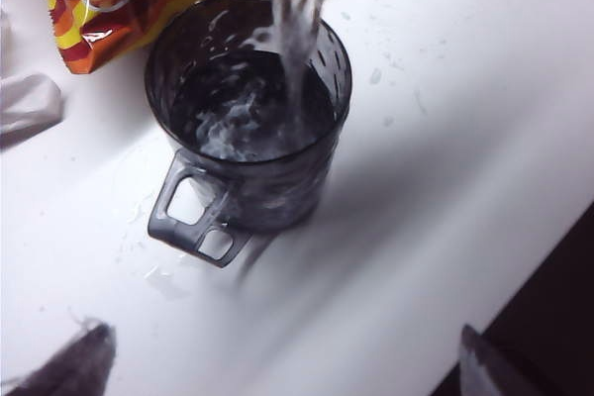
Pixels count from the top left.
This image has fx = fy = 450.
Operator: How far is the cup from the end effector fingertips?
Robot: 9.2 centimeters
